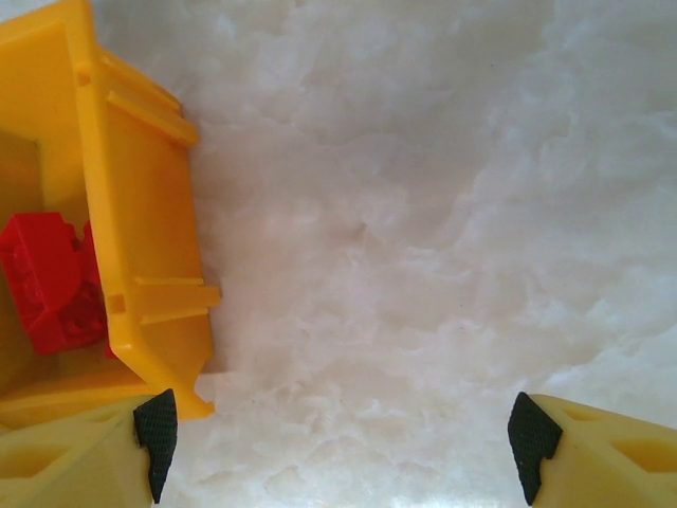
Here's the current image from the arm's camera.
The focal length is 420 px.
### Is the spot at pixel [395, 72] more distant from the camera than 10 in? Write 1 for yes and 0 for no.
0

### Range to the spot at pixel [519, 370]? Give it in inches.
Looks like 7.5 in.

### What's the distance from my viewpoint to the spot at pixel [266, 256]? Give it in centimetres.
That's 22.1 cm.

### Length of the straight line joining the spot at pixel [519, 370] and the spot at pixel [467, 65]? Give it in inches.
Approximately 5.8 in.

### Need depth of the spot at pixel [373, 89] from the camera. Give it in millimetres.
It's about 212 mm away.

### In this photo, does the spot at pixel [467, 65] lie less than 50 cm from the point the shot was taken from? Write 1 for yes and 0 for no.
1

